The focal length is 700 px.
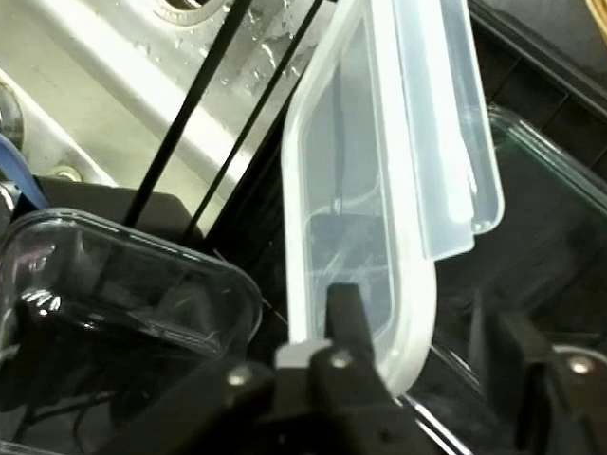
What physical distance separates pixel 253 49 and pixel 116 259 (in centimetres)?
29.9

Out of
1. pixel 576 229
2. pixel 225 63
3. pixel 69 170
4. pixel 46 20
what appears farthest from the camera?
pixel 46 20

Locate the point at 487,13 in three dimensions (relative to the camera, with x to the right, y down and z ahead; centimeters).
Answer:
(8.4, -9.8, 32.4)

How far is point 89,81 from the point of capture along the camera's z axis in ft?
2.092

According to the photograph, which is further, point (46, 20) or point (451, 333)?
point (46, 20)

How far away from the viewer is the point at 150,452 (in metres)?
0.097

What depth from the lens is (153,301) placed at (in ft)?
1.214

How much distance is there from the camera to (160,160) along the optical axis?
343 mm

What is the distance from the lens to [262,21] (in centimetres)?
59.0

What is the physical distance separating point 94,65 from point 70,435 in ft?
1.177

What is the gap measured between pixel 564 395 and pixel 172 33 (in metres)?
0.588

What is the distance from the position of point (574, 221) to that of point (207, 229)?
21.4cm

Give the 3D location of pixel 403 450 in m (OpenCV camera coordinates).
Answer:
(0.014, 0.030, 0.093)

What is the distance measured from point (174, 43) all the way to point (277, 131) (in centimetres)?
29.3

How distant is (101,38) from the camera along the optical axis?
0.674 m

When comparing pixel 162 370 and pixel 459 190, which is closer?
pixel 459 190

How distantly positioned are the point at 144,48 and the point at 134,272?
357 mm

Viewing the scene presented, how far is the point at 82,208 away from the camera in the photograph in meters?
0.370

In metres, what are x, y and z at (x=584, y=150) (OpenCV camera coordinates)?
(0.124, -0.034, 0.309)

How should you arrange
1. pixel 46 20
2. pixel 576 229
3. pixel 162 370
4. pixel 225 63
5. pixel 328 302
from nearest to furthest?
pixel 328 302, pixel 576 229, pixel 162 370, pixel 225 63, pixel 46 20

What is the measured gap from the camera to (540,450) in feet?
0.418

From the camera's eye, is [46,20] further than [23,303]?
Yes

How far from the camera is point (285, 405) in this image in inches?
4.73
